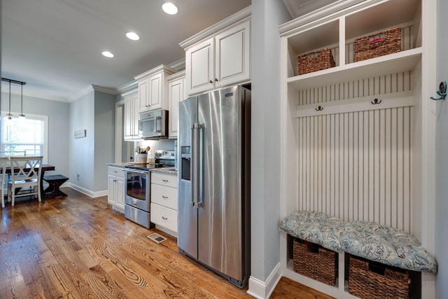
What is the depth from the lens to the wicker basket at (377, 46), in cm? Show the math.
Edge pixels: (354, 50), (401, 38)
Actual size across the view ≈ 39.6 cm
Size in pixels = √((401 - 354)² + (50 - 38)²) = 49 px
Focal length ≈ 200 px
Distance from the camera = focal length · actual size / size in pixels = 200 · 39.6 / 49 = 161.6 cm
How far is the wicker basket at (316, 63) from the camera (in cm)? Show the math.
Edge pixels: (297, 66), (333, 56)
Actual size across the view ≈ 35.7 cm
Size in pixels = √((333 - 297)² + (66 - 56)²) = 37 px
Distance from the camera = focal length · actual size / size in pixels = 200 · 35.7 / 37 = 193.0 cm
